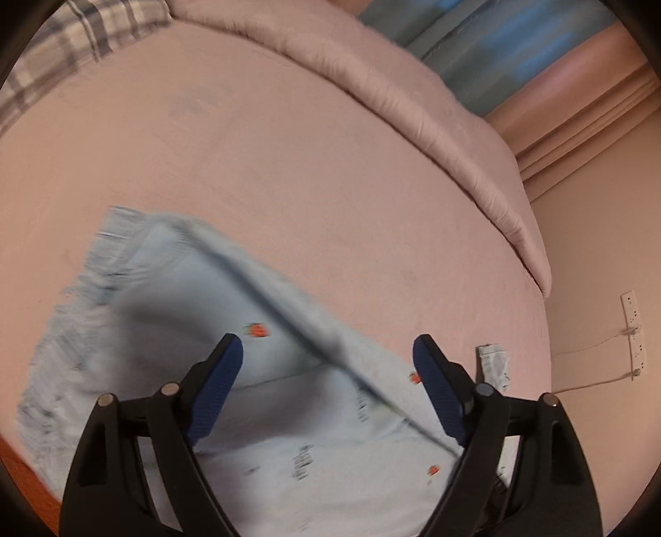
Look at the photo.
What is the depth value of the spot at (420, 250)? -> The spot at (420, 250) sits about 14.7 in away.
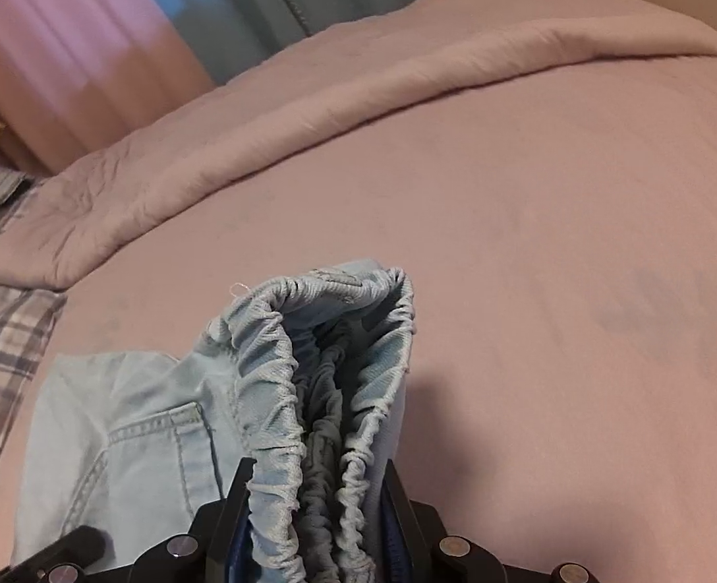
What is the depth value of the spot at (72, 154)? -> The spot at (72, 154) sits about 49.4 in away.
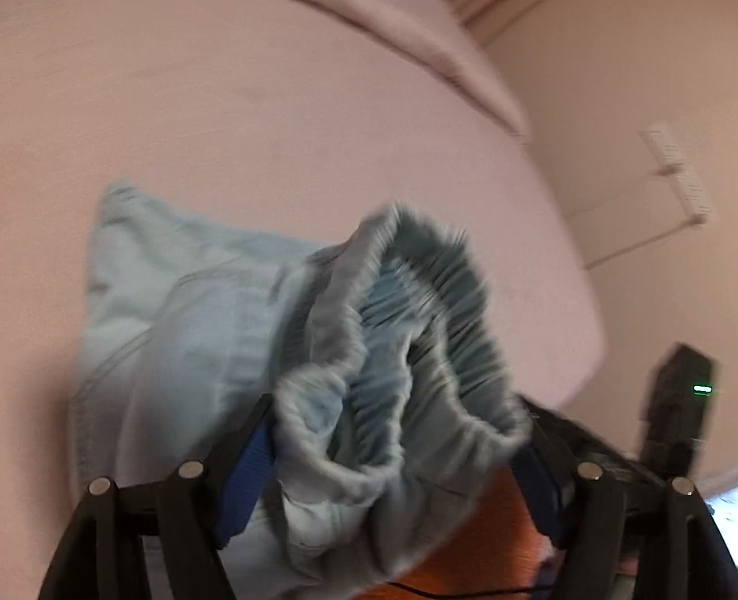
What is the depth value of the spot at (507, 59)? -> The spot at (507, 59) sits about 47.5 in away.
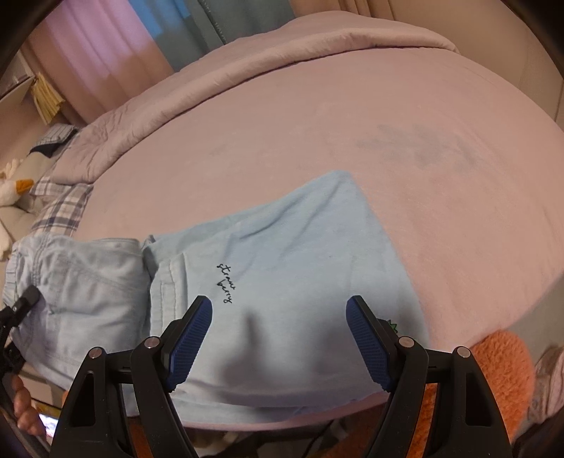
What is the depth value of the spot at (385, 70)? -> The spot at (385, 70) sits about 12.3 in away.
